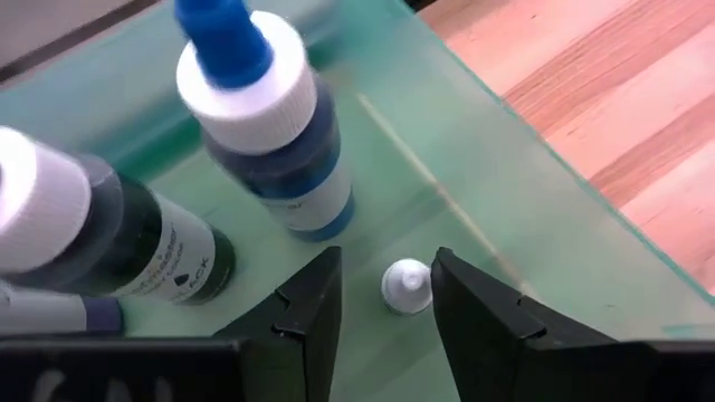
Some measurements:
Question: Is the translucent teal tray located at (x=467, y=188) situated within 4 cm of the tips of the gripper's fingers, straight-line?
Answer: no

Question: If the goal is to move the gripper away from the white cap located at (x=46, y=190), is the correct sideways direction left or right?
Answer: right

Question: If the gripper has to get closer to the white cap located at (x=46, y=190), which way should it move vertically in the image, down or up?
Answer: up

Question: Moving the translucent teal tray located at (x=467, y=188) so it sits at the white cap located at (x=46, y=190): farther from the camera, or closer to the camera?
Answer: closer

